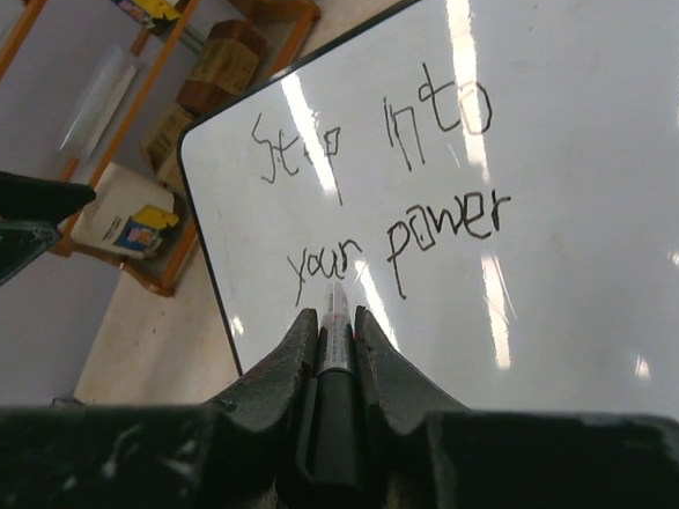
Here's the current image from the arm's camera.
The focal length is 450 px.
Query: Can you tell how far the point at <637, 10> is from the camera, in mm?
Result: Looks like 199 millimeters.
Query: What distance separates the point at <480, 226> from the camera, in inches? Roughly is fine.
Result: That's 10 inches.
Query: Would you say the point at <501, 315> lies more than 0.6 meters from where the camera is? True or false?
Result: False
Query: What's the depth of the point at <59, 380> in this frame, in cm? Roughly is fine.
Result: It's roughly 80 centimeters from the lens.
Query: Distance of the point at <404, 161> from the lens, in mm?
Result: Maybe 279 millimeters.
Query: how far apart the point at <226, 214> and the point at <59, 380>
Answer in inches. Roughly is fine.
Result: The distance is about 25 inches.
